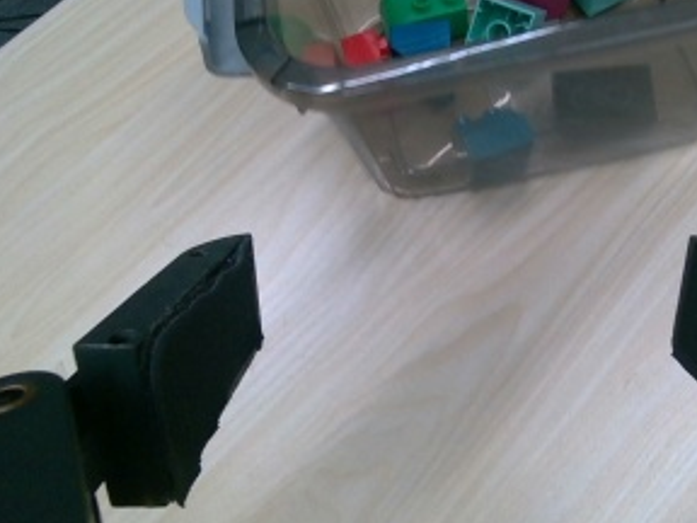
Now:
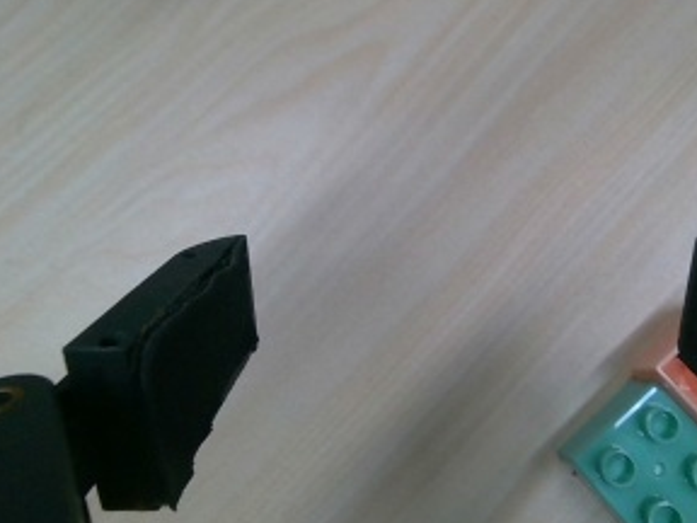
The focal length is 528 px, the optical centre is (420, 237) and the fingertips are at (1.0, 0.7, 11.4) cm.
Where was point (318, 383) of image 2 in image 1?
out of view
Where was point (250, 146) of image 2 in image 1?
[423, 389]
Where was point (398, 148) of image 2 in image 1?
[535, 395]
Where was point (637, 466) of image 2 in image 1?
out of view
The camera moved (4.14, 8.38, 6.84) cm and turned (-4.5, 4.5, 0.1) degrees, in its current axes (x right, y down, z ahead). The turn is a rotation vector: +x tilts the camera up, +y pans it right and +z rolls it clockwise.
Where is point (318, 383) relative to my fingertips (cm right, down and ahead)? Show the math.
In image 1: out of view, so can't triangulate
Depth ≈ 16.3 cm
Right of the camera = (x - centre x) × depth / focal length = (318 - 420) × 16.3 / 528 = -3.1 cm
Down from the camera = (y - centre y) × depth / focal length = (383 - 237) × 16.3 / 528 = 4.5 cm
From the fingertips = (right, down, depth) - fingertips = (-3.1, 4.5, 16.3) - (1.0, 0.7, 11.4) = (-4.1, 3.8, 4.9) cm
If I closed now, would that point be between the fingertips? no
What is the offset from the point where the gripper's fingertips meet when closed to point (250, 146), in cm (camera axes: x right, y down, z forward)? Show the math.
In image 1: (423, 389)
Lens distortion: small
Corrected for the turn = (423, 389) rotated by (4.5, -4.5, -0.1) degrees = (382, 345)
Parallax in y = 345 - 146 = 199 px
Pixels from centre = 345 - 237 = 108 px
Depth = (focal length × move down - pixels from centre × move ahead) / parallax = (528 × 8.38 - 108 × 6.84) / 199 = (4424.64 - 738.72) / 199 = 3685.92 / 199 = 18.5 cm
Right of the camera = (x - centre x) × depth / focal length = (250 - 420) × 18.5 / 528 = -6.0 cm
Down from the camera = (y - centre y) × depth / focal length = (146 - 237) × 18.5 / 528 = -3.2 cm
From the fingertips = (right, down, depth) - fingertips = (-6.0, -3.2, 18.5) - (1.0, 0.7, 11.4) = (-7.0, -3.9, 7.1) cm
If I closed now, would that point be between the fingertips? no
